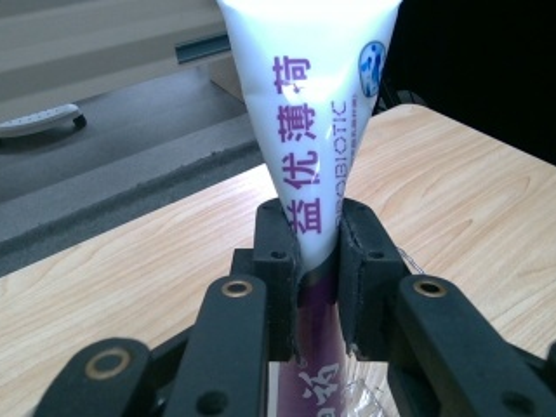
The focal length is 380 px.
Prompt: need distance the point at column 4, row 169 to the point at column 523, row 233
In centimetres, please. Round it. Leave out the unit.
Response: 171

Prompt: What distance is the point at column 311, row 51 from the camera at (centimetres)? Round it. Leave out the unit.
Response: 8

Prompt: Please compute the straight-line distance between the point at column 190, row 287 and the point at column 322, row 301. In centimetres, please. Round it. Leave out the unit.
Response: 21

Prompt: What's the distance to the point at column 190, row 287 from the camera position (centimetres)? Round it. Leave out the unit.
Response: 29

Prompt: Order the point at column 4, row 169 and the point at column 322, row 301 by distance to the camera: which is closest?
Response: point at column 322, row 301

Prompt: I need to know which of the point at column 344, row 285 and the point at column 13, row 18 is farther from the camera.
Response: point at column 13, row 18

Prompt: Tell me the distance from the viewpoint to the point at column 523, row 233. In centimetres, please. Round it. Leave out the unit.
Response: 32

